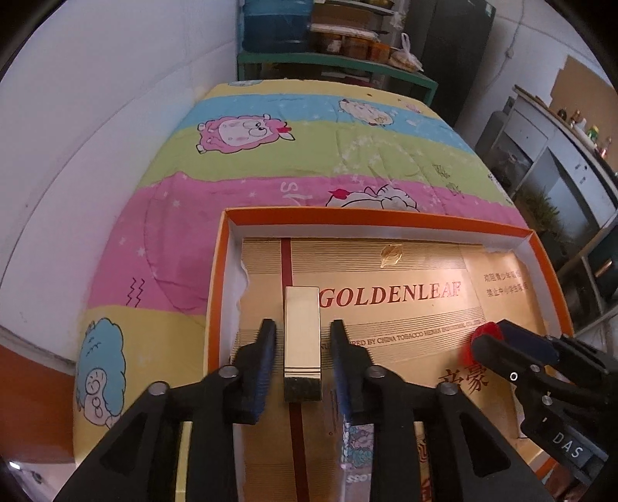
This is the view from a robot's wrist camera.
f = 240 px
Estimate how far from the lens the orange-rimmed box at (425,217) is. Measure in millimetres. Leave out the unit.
151
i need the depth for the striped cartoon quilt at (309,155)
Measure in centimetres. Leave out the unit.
22.7
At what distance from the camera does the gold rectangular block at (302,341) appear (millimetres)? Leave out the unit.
111
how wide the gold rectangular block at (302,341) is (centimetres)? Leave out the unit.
1.8
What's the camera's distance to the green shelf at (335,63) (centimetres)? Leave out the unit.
64.8
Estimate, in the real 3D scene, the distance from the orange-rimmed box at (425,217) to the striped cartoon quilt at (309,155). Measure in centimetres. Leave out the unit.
13.7
